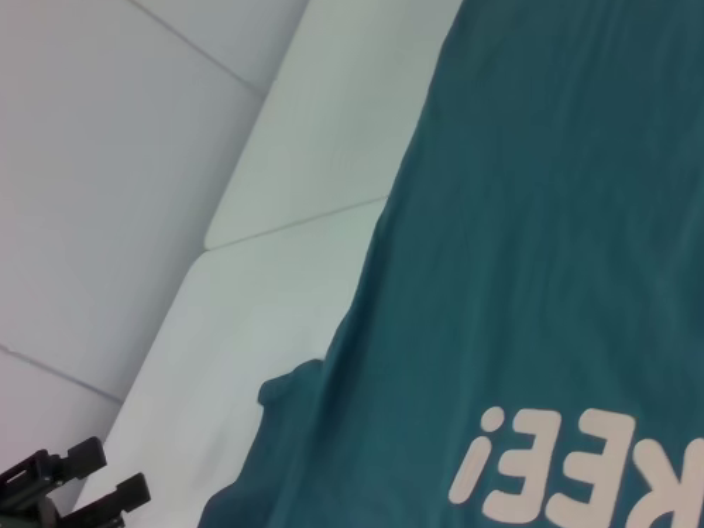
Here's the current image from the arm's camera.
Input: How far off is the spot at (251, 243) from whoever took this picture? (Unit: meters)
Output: 0.80
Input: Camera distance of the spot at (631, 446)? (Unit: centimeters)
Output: 36
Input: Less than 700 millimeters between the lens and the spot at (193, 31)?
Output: No
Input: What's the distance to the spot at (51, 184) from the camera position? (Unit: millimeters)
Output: 865
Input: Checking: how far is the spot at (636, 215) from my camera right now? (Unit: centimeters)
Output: 42
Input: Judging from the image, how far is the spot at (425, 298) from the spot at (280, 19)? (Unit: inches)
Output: 23
